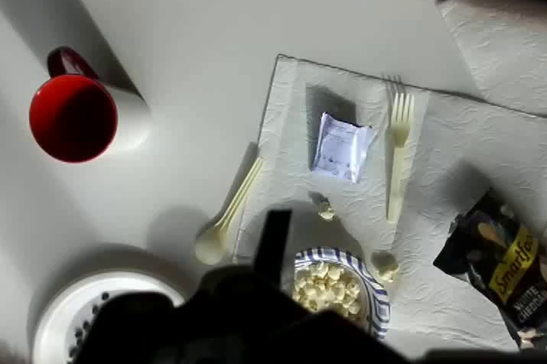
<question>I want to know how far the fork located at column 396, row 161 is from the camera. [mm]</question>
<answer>653mm</answer>
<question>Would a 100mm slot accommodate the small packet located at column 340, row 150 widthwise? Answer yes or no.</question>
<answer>Yes</answer>
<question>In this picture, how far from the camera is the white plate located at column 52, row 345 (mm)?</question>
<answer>669mm</answer>
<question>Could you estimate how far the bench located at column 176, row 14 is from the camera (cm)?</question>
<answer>66.0cm</answer>
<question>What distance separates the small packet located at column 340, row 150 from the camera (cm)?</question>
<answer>64.5cm</answer>
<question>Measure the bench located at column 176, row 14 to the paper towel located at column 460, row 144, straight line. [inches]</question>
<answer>14.4in</answer>
